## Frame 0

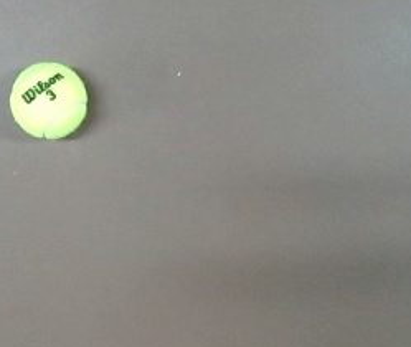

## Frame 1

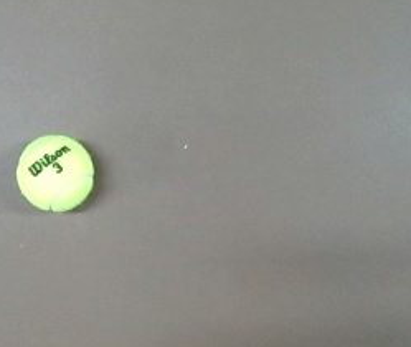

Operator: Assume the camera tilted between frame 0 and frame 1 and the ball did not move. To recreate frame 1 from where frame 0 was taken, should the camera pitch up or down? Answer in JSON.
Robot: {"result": "up"}
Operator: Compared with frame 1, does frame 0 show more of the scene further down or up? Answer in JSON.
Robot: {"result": "down"}
